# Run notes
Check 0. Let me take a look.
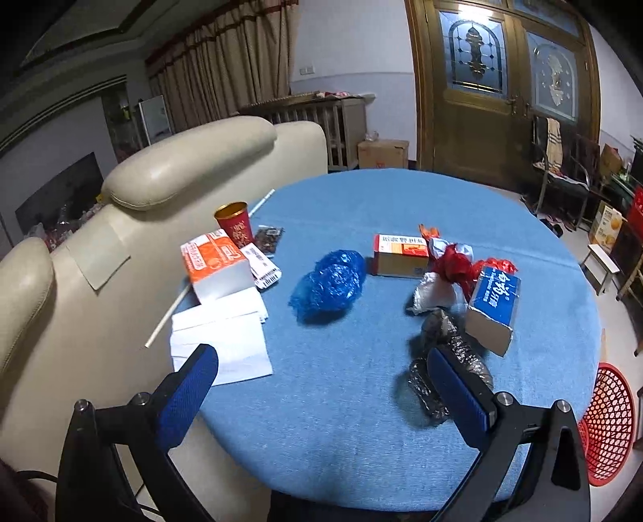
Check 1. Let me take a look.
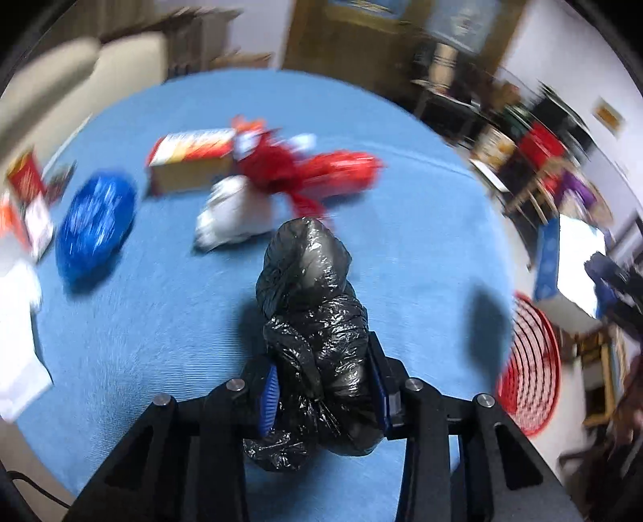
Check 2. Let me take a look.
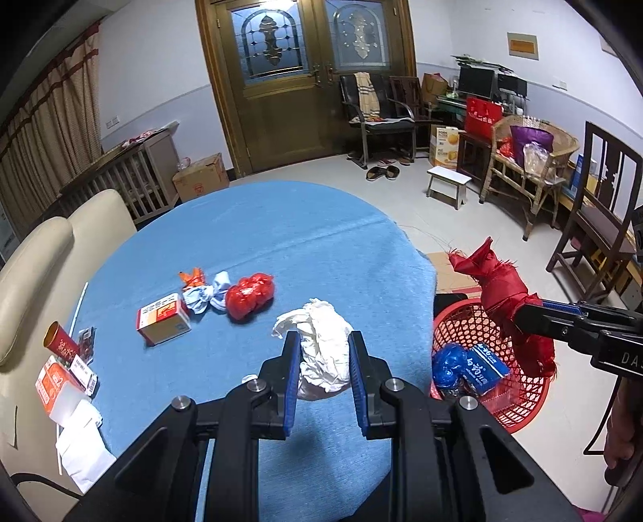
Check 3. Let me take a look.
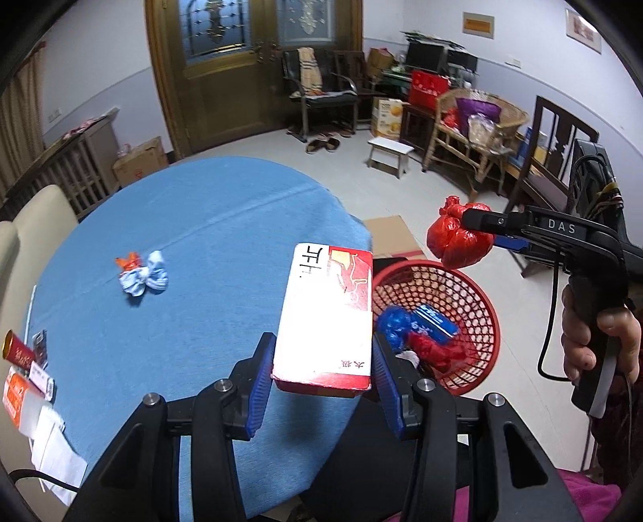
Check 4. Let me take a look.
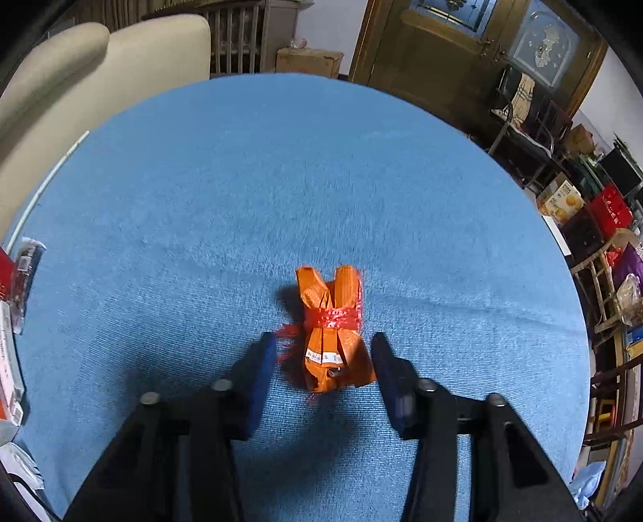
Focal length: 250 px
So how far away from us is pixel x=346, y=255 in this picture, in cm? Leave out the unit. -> 17.4
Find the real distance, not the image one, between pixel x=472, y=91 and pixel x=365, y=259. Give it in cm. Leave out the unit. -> 252.1
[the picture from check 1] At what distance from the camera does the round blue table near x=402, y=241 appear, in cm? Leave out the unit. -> 23.4
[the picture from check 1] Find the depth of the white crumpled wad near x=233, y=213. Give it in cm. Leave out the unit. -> 16.4
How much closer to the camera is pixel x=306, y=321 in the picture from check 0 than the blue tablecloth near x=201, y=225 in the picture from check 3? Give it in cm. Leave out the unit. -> 8.6
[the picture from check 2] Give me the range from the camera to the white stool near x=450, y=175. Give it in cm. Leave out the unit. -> 147.7
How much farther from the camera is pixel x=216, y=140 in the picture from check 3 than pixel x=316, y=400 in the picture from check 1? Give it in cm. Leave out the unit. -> 209.0
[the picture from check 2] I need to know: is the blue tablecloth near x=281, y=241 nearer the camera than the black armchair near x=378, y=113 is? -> yes
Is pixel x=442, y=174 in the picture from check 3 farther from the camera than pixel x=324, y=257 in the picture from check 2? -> yes
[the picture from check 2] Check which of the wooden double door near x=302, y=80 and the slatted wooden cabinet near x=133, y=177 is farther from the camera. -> wooden double door
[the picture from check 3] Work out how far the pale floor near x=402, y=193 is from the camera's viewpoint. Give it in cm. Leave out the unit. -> 152.0
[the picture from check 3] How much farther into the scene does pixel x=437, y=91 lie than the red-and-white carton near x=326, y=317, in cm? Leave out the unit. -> 120.5
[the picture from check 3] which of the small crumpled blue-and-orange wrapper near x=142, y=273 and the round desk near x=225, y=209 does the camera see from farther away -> round desk
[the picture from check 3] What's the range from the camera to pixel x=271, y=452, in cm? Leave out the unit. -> 19.5
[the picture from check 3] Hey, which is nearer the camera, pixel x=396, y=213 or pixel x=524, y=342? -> pixel x=524, y=342
